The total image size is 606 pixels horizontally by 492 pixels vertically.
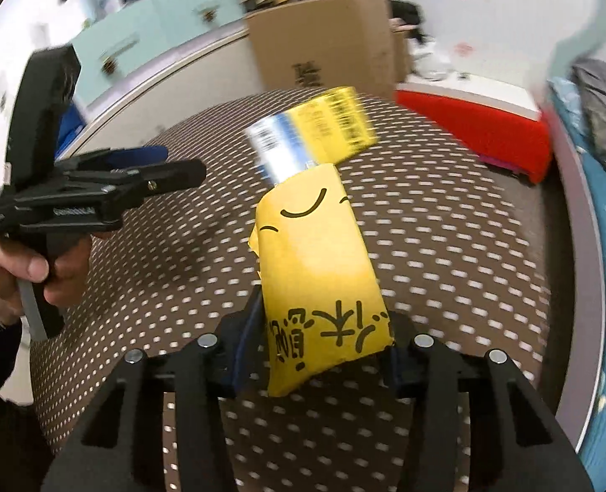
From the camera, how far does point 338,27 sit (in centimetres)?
55.3

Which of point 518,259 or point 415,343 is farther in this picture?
point 518,259

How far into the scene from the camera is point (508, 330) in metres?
0.098

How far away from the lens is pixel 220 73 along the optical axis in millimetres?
717

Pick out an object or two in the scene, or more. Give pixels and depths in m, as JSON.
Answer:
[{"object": "crumpled yellow packet", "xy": [315, 263], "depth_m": 0.093}]

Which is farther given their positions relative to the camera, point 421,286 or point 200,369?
point 421,286

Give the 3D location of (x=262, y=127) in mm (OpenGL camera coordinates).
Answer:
(-31, 88, -177)

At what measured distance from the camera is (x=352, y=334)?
0.270ft

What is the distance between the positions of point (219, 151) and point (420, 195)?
8.35 inches

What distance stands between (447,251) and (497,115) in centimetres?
108.8

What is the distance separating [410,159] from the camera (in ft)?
0.605

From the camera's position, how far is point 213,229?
191mm

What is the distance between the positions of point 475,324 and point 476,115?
1122mm

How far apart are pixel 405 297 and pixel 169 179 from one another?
142 mm

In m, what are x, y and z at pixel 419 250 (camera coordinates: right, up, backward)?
(0.068, -0.003, -0.140)

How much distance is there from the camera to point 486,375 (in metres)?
0.057

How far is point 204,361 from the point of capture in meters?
0.071

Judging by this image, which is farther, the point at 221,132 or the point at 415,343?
the point at 221,132
